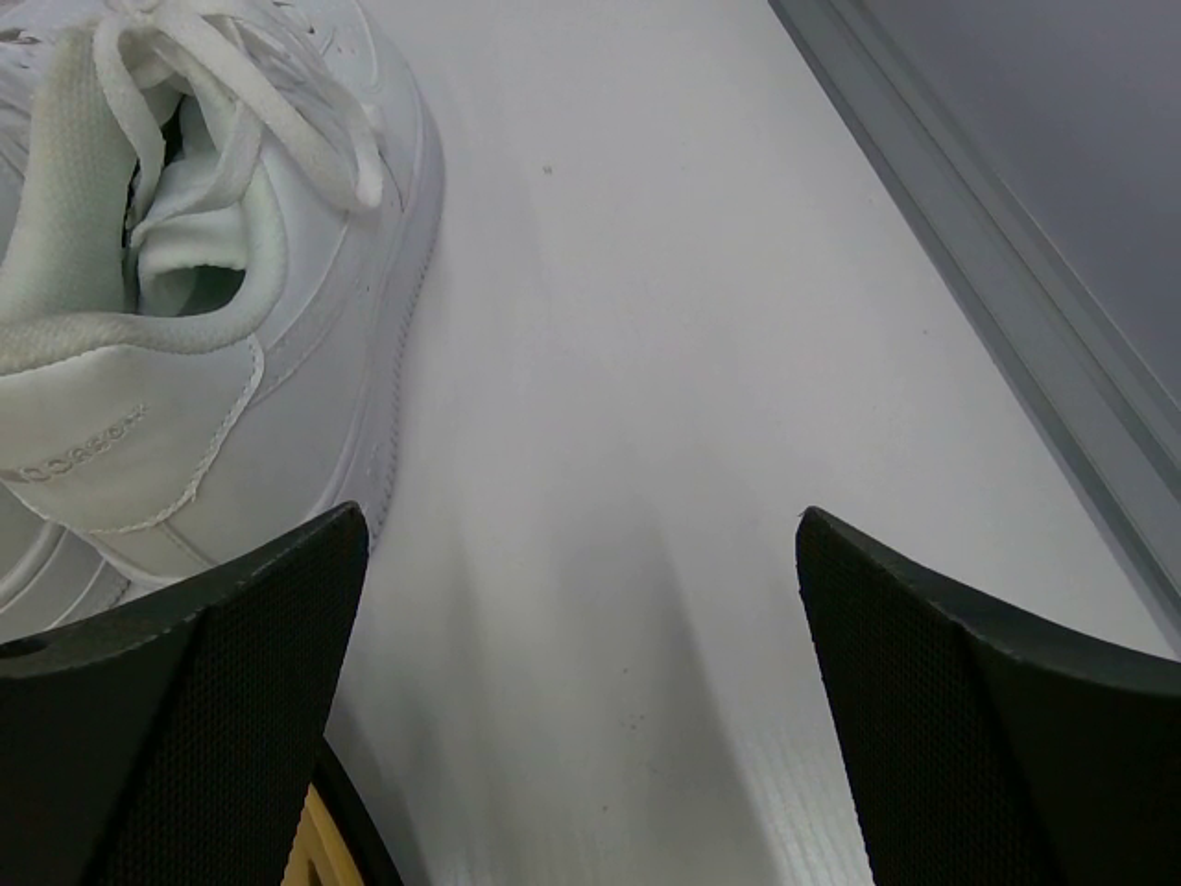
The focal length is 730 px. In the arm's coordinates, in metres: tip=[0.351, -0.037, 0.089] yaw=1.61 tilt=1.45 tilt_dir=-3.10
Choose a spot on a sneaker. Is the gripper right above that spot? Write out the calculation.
Sneaker: at (203, 327)
Where the gripper would land: (589, 636)
Offset right in the image ≈ -0.077 m
Offset up in the image ≈ 0.034 m
Image right, in the arm's axes = (cos(yaw), sin(yaw)) = (cos(1.61), sin(1.61)) = (-0.039, 0.999)
Image up, in the arm's axes = (-sin(yaw), cos(yaw)) = (-0.999, -0.039)
Move = offset right × image right + offset up × image up = -0.077 × (-0.039, 0.999) + 0.034 × (-0.999, -0.039) = (-0.031, -0.078) m
New position = tip + move = (0.351, -0.037) + (-0.031, -0.078) = (0.320, -0.115) m
Distance to move = √((-0.031)² + (-0.078)²) = 0.084 m
Lined up (within 0.02 m)? 0.084 ≥ 0.02, so no
